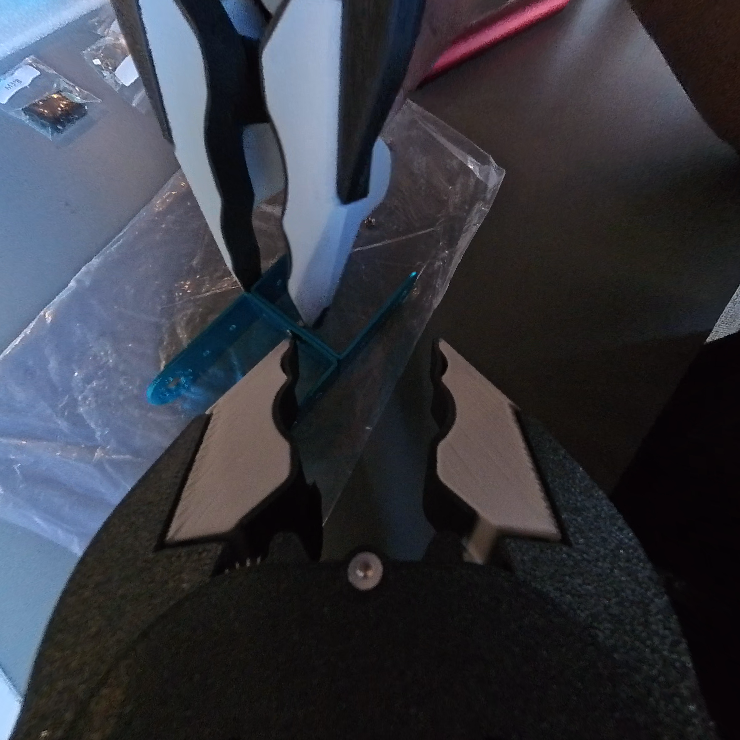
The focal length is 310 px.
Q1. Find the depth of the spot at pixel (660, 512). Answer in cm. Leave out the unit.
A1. 14.6

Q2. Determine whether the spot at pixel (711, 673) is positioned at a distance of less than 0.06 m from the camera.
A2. No

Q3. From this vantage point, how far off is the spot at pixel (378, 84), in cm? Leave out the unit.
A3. 7.2

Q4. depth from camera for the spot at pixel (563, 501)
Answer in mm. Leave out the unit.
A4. 67

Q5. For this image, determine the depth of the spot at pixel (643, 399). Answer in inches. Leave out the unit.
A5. 6.9

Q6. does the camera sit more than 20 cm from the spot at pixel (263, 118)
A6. No

